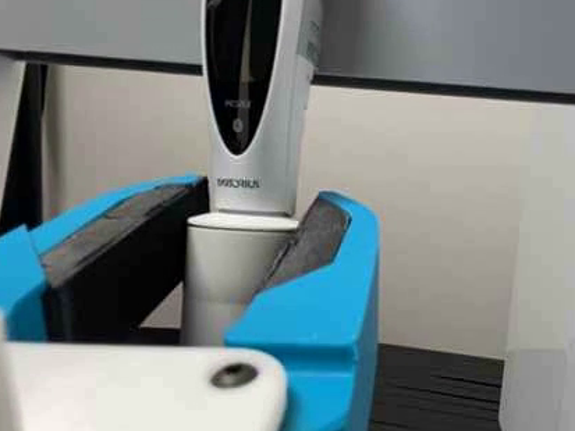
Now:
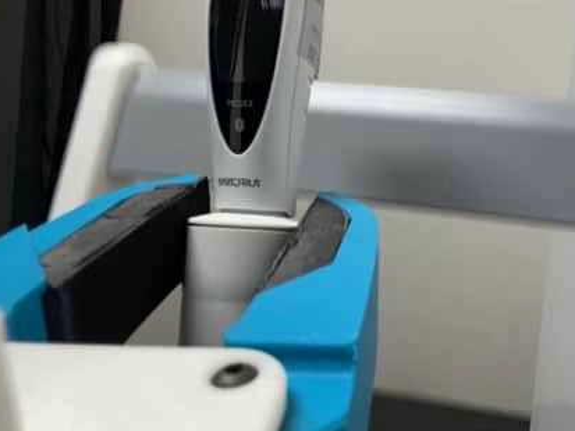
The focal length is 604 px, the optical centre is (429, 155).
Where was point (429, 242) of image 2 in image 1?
[402, 190]
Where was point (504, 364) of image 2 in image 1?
[481, 313]
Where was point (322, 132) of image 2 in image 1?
out of view
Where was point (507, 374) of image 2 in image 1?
[484, 323]
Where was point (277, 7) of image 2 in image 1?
moved
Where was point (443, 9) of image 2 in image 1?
out of view
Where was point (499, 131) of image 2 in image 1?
out of view
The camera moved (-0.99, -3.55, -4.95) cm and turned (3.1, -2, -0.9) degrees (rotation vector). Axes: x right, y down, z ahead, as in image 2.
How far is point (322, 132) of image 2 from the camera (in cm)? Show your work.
Match in image 1: out of view, so can't triangulate
Depth by eye ~ 26.6 cm
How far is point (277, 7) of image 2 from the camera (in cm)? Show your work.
Match in image 1: it moved, so can't triangulate
Depth by eye ~ 13.1 cm
